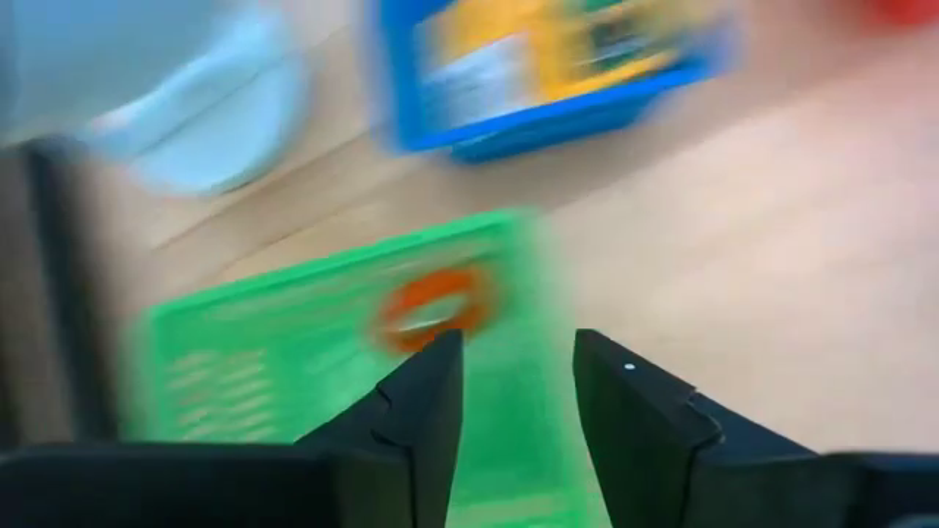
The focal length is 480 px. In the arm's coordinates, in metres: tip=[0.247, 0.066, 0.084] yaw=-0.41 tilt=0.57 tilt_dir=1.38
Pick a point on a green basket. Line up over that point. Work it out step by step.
Green basket: pixel (317, 376)
Going straight down, the gripper lands at: (529, 359)
Offset right in the image ≈ -0.097 m
Offset up in the image ≈ -0.007 m
Image right, in the arm's axes = (cos(yaw), sin(yaw)) = (cos(-0.41), sin(-0.41)) = (0.917, -0.399)
Image up, in the arm's axes = (-sin(yaw), cos(yaw)) = (0.399, 0.917)
Move = offset right × image right + offset up × image up = -0.097 × (0.917, -0.399) + (-0.007) × (0.399, 0.917) = (-0.092, 0.032) m
Target = tip + move = (0.247, 0.066) + (-0.092, 0.032) = (0.155, 0.098) m
Distance to move = √((-0.092)² + 0.032²) = 0.097 m
Lined up to begin with (within 0.02 m)? 0.097 ≥ 0.02, so no
